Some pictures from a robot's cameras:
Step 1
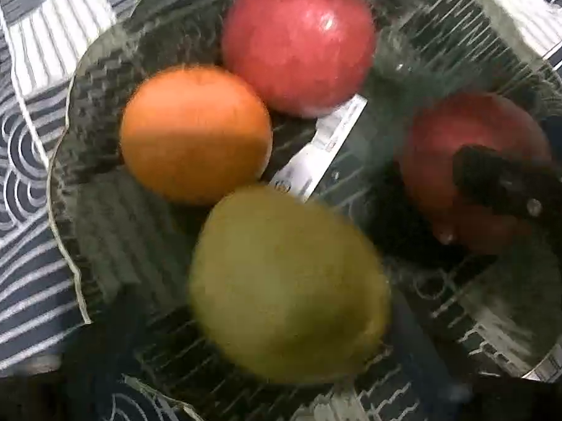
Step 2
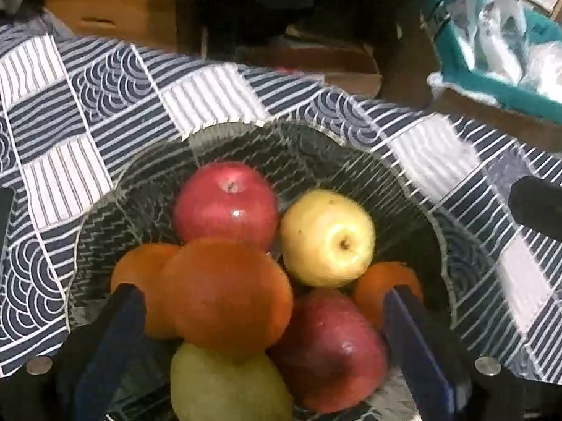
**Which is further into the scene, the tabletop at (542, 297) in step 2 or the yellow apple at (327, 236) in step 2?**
The tabletop, it's more distant.

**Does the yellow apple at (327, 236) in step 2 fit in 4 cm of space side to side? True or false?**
False

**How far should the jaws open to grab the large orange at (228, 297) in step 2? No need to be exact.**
Somewhere near 7 cm.

